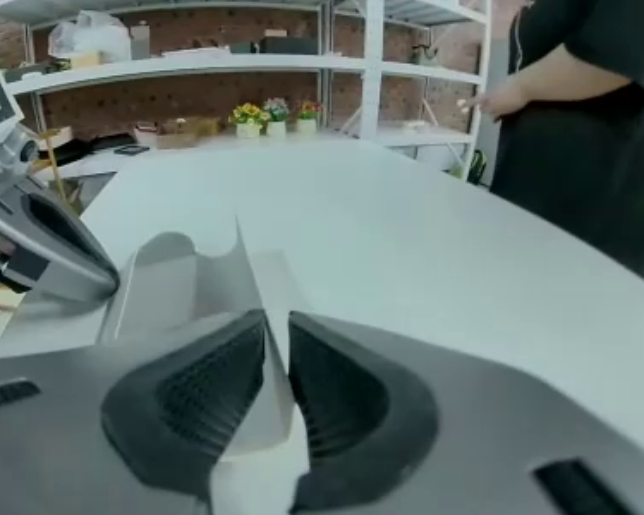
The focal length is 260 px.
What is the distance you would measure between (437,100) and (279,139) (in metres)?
1.835

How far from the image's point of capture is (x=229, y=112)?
144.1cm

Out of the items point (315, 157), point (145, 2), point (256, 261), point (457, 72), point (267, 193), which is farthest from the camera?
point (457, 72)

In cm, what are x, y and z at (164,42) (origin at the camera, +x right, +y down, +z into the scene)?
(-93.5, -126.4, 101.7)

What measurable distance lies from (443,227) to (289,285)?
0.199 metres

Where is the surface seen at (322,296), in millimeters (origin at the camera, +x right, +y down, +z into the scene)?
(0, 30, 210)

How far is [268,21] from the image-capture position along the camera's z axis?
3.892 ft

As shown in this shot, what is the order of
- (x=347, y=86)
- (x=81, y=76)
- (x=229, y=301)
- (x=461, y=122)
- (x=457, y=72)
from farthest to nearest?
1. (x=461, y=122)
2. (x=347, y=86)
3. (x=457, y=72)
4. (x=81, y=76)
5. (x=229, y=301)

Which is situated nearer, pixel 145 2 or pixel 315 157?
pixel 315 157

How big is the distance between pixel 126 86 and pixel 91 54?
0.614 m

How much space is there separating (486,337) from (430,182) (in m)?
0.295

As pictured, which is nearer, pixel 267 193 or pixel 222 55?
pixel 267 193

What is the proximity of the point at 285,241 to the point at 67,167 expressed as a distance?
124.3 centimetres

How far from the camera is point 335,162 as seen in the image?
0.476 meters

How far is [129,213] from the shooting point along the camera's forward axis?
272mm

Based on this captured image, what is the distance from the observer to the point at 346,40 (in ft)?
4.762

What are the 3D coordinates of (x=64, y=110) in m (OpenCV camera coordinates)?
(-1.631, -0.839, 0.972)

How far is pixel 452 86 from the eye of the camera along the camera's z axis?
2100 mm

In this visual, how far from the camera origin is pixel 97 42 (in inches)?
22.26

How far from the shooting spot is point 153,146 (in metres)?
1.031

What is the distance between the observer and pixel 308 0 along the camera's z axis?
1063 mm

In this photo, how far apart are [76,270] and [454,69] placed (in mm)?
2941

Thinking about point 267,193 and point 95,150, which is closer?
point 267,193
